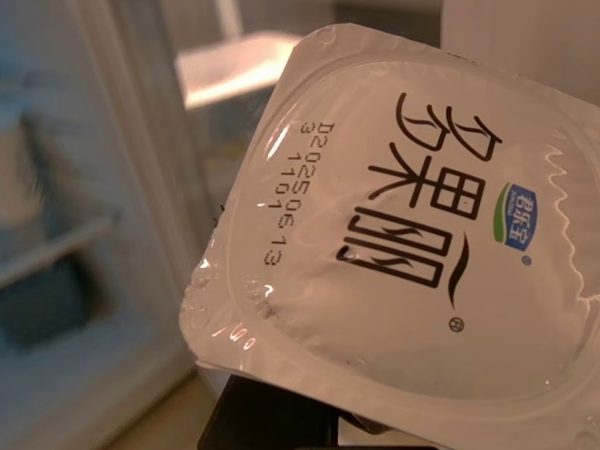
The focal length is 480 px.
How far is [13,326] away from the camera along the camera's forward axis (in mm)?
535

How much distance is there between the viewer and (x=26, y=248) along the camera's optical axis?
1.712 ft

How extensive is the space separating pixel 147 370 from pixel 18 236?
178 millimetres

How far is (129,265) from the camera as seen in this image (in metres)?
0.497

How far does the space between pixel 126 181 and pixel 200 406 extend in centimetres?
25.0

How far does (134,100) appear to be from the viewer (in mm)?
339

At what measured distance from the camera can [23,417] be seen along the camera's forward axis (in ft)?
1.552

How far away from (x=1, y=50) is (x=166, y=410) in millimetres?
359

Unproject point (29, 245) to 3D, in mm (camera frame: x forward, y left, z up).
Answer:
(522, 265, -22)

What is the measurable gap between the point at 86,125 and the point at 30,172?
10.6 centimetres

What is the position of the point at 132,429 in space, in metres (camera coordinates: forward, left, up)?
(0.505, 0.165, -0.204)

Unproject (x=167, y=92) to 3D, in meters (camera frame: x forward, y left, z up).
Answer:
(0.339, 0.086, 0.087)

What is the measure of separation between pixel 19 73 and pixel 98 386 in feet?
0.941

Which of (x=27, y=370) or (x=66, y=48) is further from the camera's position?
(x=27, y=370)

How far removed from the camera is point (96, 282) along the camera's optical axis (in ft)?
1.838

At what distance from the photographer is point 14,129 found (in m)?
0.448

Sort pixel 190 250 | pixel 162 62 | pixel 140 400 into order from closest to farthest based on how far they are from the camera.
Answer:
pixel 162 62, pixel 190 250, pixel 140 400

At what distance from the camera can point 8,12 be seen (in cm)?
39.9

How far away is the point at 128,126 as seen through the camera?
364mm

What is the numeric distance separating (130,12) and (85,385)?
354 mm

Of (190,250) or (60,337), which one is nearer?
(190,250)

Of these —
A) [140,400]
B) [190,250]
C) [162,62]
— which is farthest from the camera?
[140,400]

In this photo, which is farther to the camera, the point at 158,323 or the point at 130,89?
the point at 158,323
